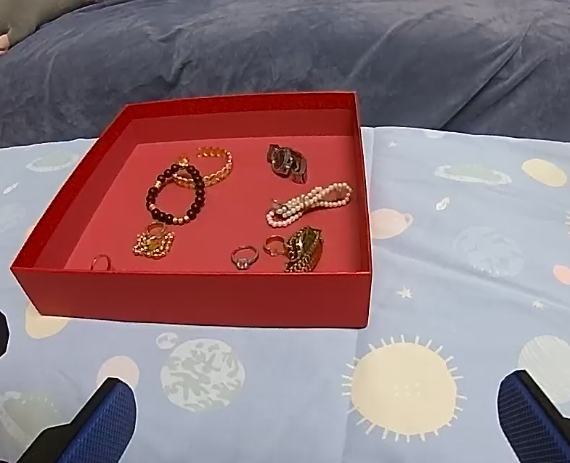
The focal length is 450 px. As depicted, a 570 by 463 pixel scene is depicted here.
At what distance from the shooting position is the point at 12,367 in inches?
10.33

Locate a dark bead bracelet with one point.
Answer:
(174, 197)

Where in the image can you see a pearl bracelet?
[311, 202]

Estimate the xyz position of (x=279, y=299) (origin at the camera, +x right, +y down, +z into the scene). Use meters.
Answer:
(-0.003, 0.039, 0.256)

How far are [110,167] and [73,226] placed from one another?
0.086 m

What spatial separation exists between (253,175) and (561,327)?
286mm

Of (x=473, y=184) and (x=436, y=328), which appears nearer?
(x=436, y=328)

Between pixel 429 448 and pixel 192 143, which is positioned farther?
pixel 192 143

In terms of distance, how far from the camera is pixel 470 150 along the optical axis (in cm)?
40.9

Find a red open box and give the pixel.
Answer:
(196, 300)

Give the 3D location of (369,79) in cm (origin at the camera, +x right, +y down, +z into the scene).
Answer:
(15.7, -29.1, 81.0)

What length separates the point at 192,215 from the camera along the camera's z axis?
363 mm

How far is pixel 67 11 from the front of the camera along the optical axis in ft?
3.496

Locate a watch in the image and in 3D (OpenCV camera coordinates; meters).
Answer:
[287, 162], at (0.002, -0.061, 0.392)

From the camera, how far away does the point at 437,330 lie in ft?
0.861

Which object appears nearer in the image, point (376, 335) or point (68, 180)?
point (376, 335)

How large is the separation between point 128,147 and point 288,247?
23.6cm

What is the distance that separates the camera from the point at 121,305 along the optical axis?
0.274 meters

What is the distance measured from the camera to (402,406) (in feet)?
0.745

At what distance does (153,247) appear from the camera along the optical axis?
34.0 centimetres

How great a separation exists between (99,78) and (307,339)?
2.775 ft
